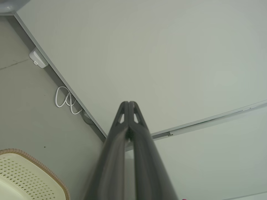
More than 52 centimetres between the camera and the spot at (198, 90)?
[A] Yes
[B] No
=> [A] Yes
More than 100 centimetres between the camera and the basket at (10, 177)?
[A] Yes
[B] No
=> [B] No
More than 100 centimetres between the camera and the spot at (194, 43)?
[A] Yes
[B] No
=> [B] No
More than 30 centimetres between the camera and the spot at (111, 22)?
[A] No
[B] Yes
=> [B] Yes
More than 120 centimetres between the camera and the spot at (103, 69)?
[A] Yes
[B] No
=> [B] No
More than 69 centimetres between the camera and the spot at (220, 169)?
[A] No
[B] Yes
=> [B] Yes
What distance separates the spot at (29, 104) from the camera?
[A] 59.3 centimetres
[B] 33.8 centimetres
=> [A] 59.3 centimetres
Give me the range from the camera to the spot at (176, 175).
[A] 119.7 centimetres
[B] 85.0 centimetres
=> [A] 119.7 centimetres
